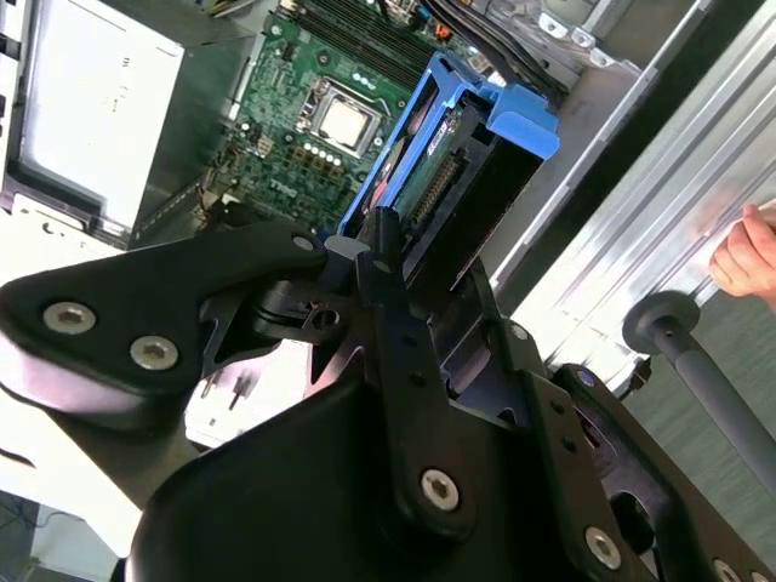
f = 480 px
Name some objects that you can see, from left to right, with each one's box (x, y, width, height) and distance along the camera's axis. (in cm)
1. silver metal box: [5, 0, 248, 246], 28.6 cm
2. green motherboard: [207, 0, 236, 233], 40.2 cm
3. silver processor chip: [297, 78, 86, 80], 41.4 cm
4. gray metal rod: [650, 318, 126, 180], 45.1 cm

